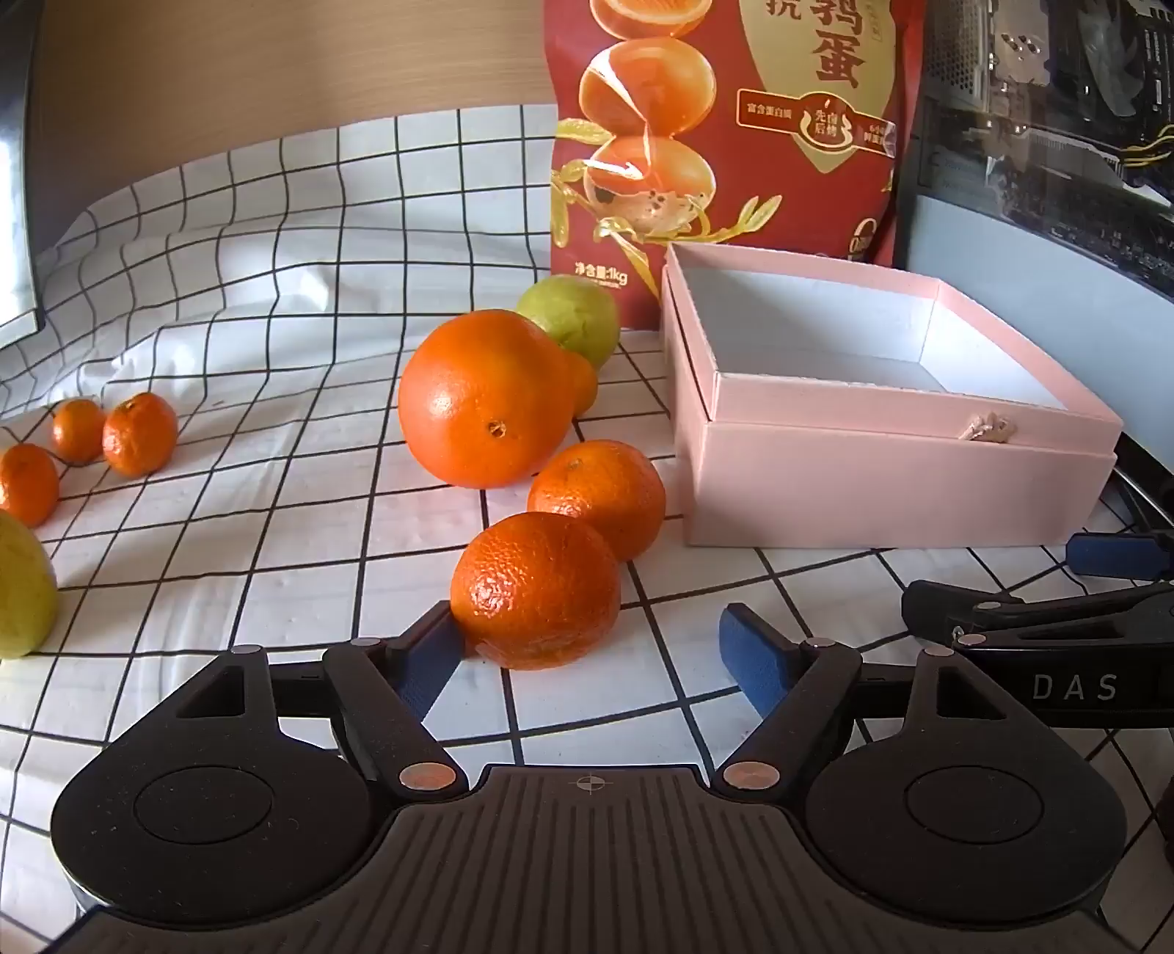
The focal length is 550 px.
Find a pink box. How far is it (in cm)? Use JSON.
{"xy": [833, 389], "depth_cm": 15.4}
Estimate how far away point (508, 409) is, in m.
0.18
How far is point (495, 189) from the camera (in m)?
0.37
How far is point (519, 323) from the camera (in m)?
0.20
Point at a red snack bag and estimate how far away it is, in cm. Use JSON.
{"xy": [760, 124], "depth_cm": 27.0}
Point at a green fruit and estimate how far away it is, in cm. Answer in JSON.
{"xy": [572, 310], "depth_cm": 26.4}
